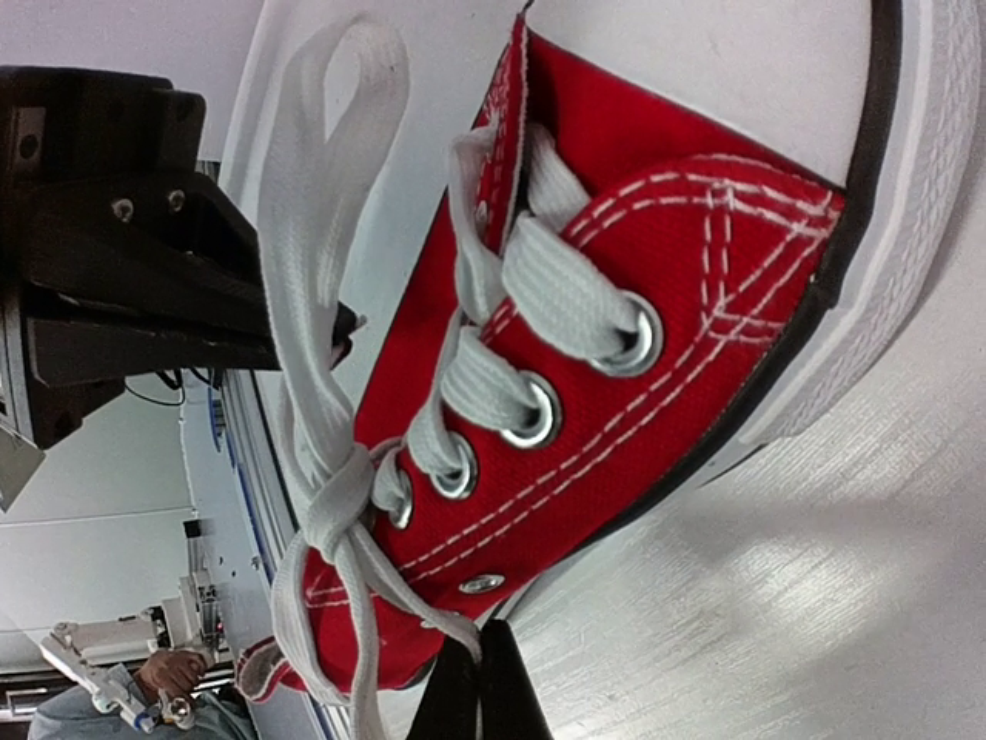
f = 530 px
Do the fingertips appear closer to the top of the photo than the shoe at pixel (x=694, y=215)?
no
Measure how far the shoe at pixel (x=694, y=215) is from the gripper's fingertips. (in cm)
~8.3 cm
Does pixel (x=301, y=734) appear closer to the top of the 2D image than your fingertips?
no
